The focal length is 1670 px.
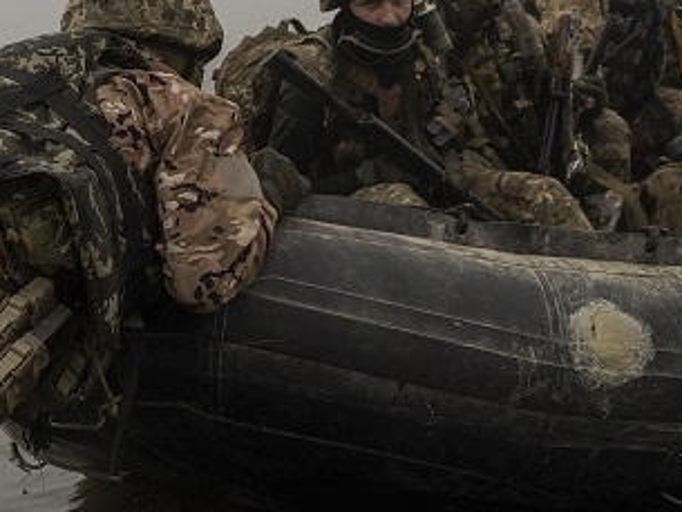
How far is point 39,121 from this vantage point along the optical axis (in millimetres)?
4049

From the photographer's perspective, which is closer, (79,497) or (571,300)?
(571,300)

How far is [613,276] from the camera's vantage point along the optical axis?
4.84 metres

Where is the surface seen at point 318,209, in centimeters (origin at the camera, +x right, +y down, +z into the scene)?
(-6, -13, 474)

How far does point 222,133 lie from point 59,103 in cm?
43

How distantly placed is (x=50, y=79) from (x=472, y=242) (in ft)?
4.41

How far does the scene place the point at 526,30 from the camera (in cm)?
672

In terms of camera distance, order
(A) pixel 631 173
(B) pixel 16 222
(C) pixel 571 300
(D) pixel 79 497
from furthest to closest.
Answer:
(A) pixel 631 173 → (D) pixel 79 497 → (C) pixel 571 300 → (B) pixel 16 222

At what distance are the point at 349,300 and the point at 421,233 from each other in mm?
421

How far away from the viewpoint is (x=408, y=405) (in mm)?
4499

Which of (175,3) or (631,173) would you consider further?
(631,173)

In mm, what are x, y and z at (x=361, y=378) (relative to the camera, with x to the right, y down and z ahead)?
(55, 327, 4460)

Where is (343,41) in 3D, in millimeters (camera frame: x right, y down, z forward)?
(8, -754, 5850)

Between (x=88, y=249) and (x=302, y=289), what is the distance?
2.38 feet

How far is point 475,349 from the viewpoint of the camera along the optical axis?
4.53m

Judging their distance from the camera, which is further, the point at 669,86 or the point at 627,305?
the point at 669,86

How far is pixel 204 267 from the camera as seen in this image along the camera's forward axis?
4.19 meters

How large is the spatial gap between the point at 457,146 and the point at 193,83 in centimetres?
183

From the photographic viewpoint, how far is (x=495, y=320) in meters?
4.57

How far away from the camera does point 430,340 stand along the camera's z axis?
450cm

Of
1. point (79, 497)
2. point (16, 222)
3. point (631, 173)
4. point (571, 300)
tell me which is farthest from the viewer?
point (631, 173)

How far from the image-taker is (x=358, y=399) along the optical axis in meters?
4.47

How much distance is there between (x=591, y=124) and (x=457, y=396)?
2.98 metres
